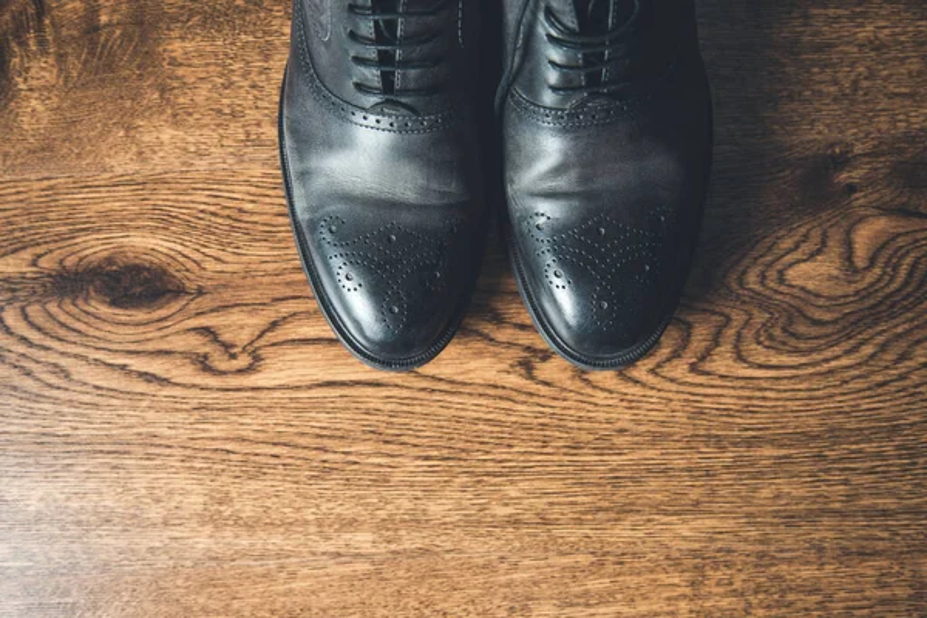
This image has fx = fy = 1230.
Camera distance of the wood knot near (x=124, y=283)? Tell me briefly. Answer: Depth: 66.1 centimetres.
Distance from the shoe toe cap near (x=393, y=280) to pixel (x=430, y=286)? Answer in a sentence. Answer: I'd say 1.9 centimetres.
How far does the camera sit from the shoe toe cap near (x=393, y=280)? Answer in a sentence. Answer: Its depth is about 60.8 centimetres.
Estimate how far from the lens pixel (x=430, y=286) is. Answer in a sentence. Answer: The depth is 61.0 centimetres.
